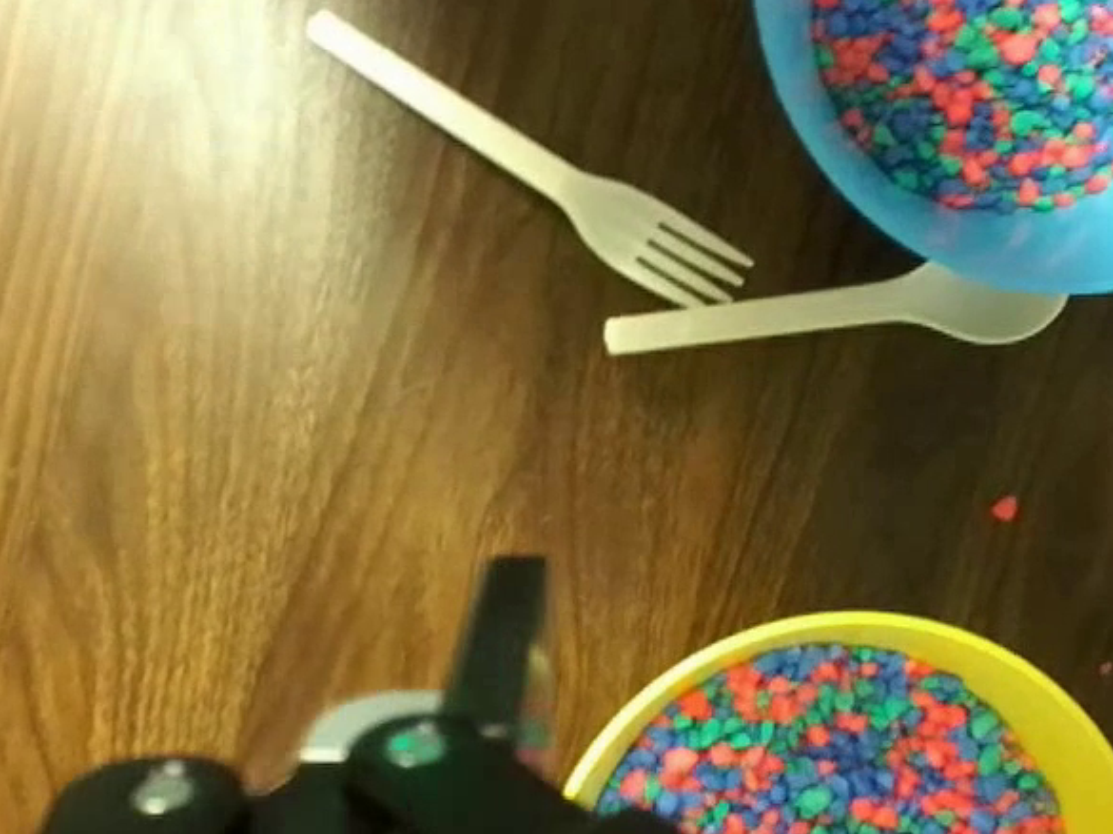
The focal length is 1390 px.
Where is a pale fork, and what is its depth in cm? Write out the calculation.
Location: (638, 235)
Opposite edges: (368, 81), (729, 288)
Size in pixels = √((729 - 368)² + (288 - 81)²) = 416 px
True size ≈ 12.7 cm
Depth = focal length × true size / size in pixels = 1390 × 12.7 / 416 = 42.4 cm
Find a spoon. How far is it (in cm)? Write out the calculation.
Location: (984, 315)
Opposite edges: (645, 313), (1065, 300)
Size in pixels = √((1065 - 645)² + (313 - 300)²) = 420 px
True size ≈ 13.3 cm
Depth = focal length × true size / size in pixels = 1390 × 13.3 / 420 = 44.0 cm
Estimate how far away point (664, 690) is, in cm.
38.2
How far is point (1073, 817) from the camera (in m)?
0.414
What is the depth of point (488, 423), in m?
0.434
